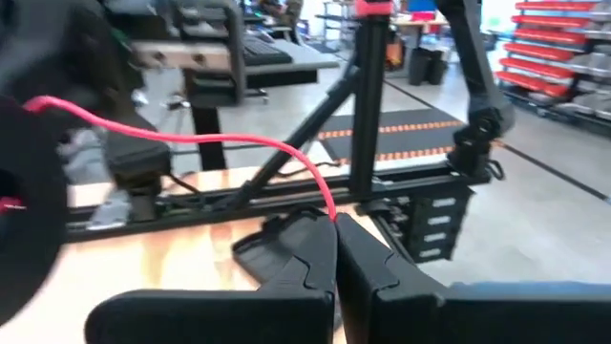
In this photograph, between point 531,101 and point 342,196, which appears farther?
point 531,101

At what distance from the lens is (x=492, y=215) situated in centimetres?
175.0

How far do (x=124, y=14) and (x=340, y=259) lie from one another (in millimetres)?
150

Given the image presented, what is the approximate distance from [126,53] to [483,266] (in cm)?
162.9

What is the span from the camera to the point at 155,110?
10.616 ft

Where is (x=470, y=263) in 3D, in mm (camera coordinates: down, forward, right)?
(412, 1437, 758)

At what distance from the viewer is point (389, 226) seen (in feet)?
1.674

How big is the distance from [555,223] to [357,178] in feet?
5.704

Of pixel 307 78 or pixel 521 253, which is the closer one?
pixel 307 78

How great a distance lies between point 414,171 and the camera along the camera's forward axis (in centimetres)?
62.5

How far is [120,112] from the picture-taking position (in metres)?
0.158

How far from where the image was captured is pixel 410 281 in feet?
0.199

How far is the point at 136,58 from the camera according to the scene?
15.3cm

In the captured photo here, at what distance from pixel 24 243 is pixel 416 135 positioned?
277.6 centimetres

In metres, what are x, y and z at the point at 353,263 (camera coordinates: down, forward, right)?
(0.021, 0.074, 0.011)

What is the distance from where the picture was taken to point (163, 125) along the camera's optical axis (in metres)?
2.865

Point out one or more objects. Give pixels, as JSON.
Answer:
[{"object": "red cord", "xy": [230, 138]}]

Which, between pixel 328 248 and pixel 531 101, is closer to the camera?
pixel 328 248
